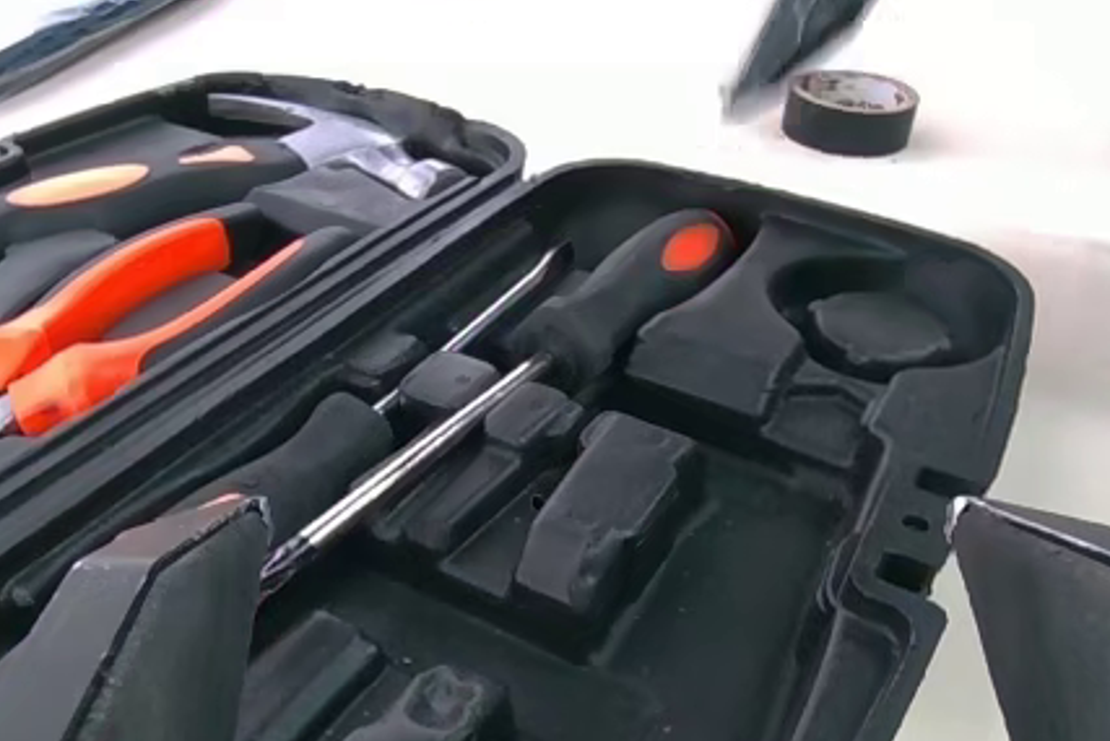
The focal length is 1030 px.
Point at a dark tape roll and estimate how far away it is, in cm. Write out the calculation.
Pixel: (838, 113)
Edges: (789, 101), (911, 125)
Size in pixels = sqrt((911 - 789)^2 + (125 - 101)^2) = 124 px
Actual size: about 4.8 cm
Distance from the camera = focal length * actual size / size in pixels = 1030 * 4.8 / 124 = 39.9 cm
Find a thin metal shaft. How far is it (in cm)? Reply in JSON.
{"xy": [440, 438], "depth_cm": 21.2}
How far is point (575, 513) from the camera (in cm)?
19.4
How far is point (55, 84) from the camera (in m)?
0.436
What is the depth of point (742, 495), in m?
0.220
